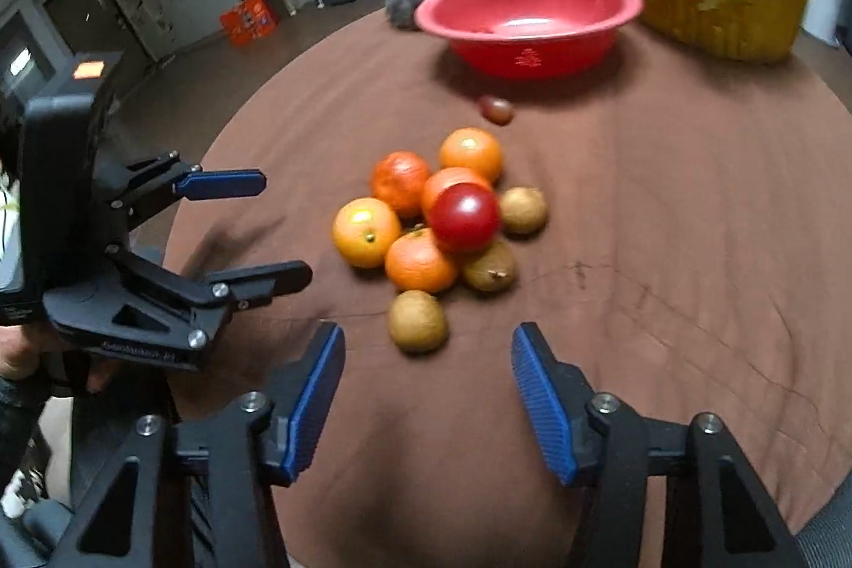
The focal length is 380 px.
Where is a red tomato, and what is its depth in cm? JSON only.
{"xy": [463, 208], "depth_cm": 15.3}
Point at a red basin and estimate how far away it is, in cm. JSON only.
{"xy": [528, 21], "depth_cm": 33.9}
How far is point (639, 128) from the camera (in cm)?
21.9
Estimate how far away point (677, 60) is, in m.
0.256
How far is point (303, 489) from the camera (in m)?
0.142
